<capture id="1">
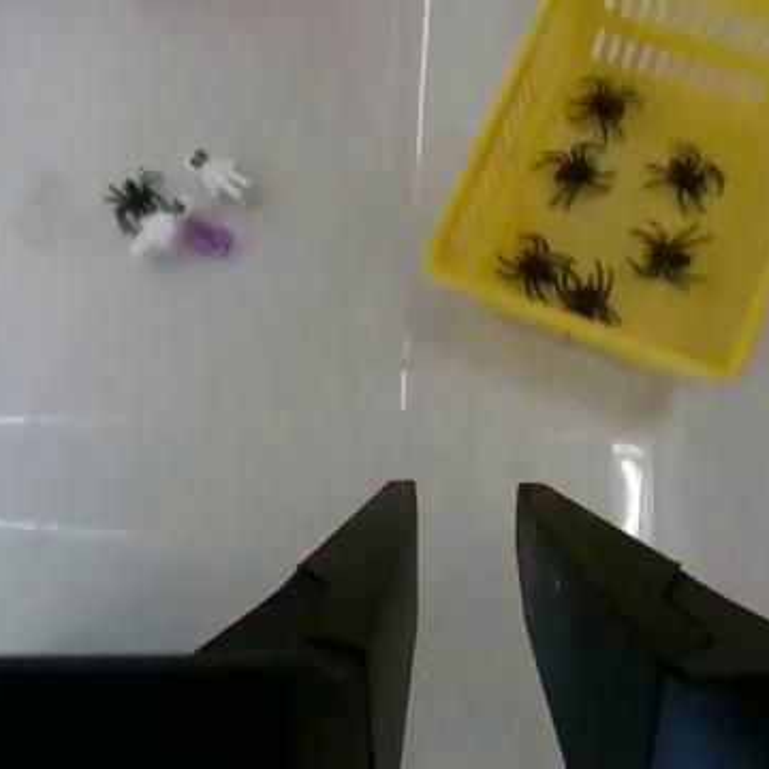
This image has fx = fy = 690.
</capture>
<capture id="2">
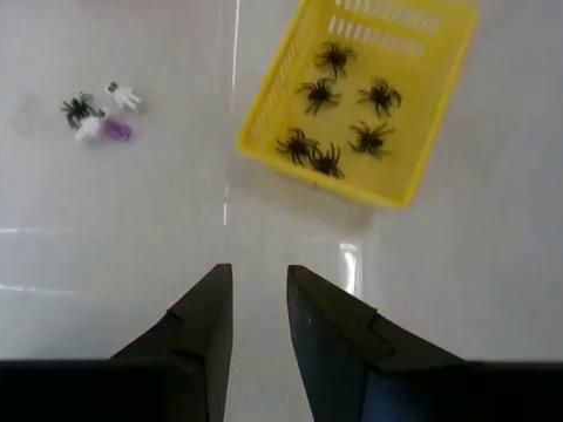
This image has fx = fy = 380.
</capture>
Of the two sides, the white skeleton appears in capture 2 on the left.
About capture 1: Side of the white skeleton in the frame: left.
